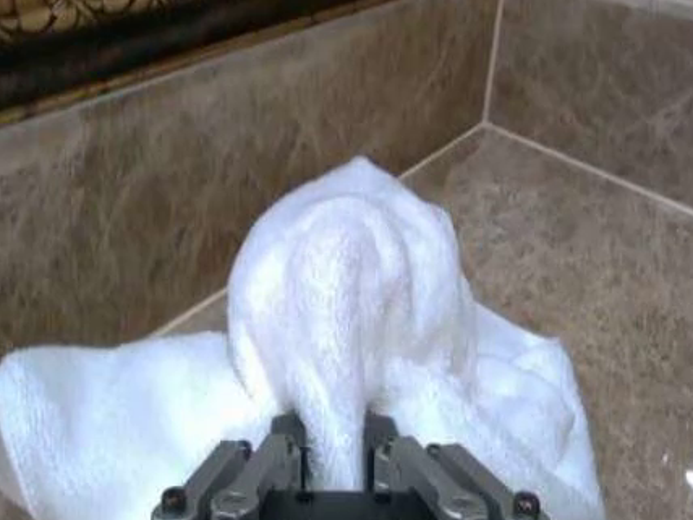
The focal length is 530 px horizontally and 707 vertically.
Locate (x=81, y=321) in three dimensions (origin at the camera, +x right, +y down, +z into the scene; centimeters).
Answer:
(-14.6, 2.5, 28.1)

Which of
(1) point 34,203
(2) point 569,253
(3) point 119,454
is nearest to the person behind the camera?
(3) point 119,454

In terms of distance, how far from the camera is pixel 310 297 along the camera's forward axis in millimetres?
205

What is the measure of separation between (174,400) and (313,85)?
8.30 inches

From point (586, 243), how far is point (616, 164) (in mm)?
97

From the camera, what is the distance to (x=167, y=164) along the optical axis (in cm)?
29.5

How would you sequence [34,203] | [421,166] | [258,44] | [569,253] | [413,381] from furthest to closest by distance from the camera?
[421,166]
[569,253]
[258,44]
[34,203]
[413,381]

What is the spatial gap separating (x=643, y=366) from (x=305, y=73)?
0.834 ft

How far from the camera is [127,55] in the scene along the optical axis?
260 millimetres

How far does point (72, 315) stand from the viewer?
0.28 meters

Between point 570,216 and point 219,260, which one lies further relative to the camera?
point 570,216

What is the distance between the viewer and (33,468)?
0.585 feet

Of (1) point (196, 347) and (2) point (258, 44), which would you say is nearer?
(1) point (196, 347)

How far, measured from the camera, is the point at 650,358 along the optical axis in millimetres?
344

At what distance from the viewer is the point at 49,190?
0.816 feet

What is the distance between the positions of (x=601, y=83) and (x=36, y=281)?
458 mm

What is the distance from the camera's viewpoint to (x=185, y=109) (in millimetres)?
295

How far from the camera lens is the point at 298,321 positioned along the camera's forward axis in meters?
0.21

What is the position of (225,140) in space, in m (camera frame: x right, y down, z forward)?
(-0.075, -0.056, 0.322)

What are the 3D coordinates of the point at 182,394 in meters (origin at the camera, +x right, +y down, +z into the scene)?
(-0.068, 0.041, 0.213)

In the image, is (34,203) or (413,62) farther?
(413,62)

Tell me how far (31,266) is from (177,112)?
9.8cm

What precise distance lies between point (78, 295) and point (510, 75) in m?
0.43
